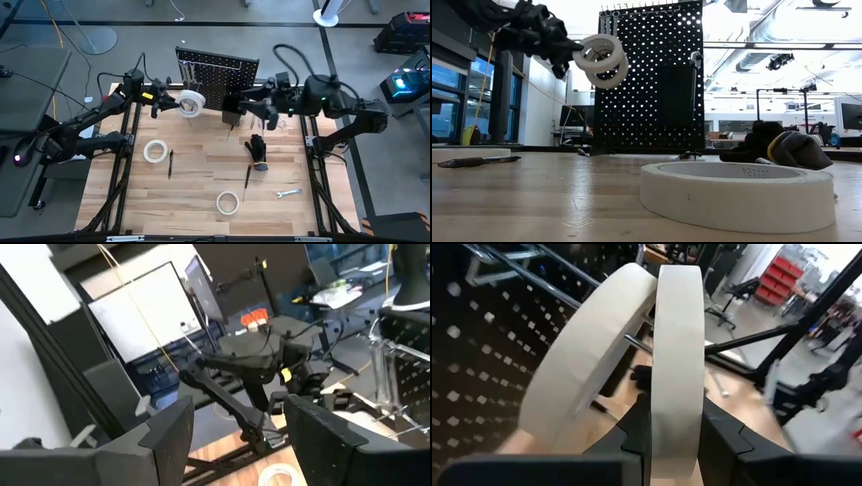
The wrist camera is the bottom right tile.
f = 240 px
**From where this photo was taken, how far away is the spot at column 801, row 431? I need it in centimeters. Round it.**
That's 237 centimeters.

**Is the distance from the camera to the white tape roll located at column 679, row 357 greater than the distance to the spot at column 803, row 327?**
No

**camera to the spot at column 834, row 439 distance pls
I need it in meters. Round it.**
Somewhere near 2.56 meters.

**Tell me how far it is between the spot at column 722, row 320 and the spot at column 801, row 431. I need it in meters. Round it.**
Just about 2.27 meters.

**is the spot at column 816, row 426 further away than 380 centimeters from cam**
No

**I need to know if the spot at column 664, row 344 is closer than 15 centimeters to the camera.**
Yes

